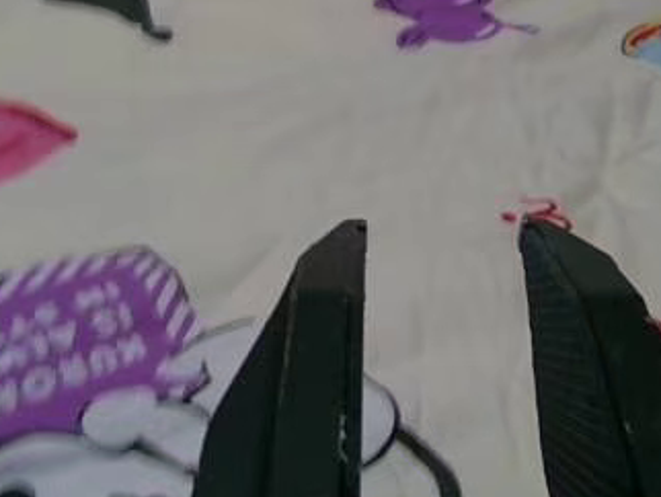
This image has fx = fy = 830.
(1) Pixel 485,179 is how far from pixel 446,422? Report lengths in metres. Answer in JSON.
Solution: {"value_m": 0.15}
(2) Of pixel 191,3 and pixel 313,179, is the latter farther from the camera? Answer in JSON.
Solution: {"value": false}
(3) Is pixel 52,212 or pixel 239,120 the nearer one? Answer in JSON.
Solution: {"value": "pixel 52,212"}
